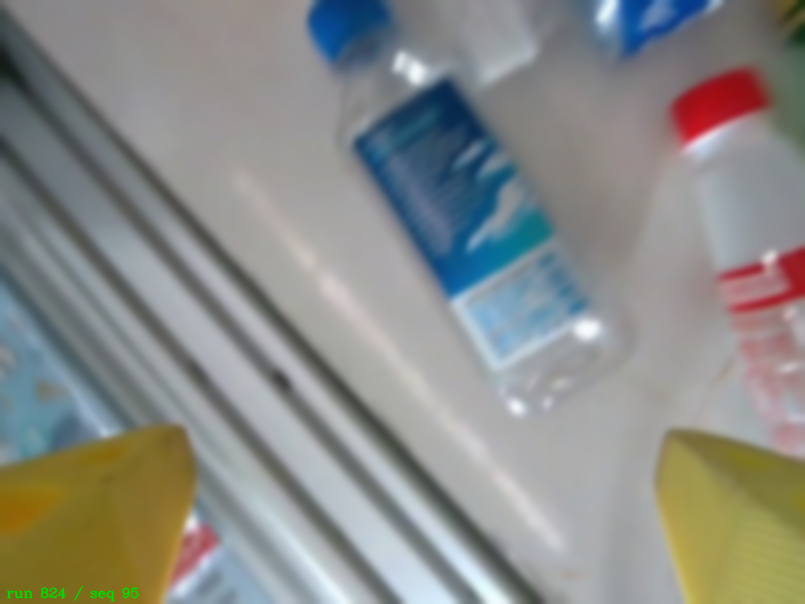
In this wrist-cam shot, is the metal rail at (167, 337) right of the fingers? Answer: nope
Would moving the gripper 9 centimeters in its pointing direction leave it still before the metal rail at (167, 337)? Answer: yep
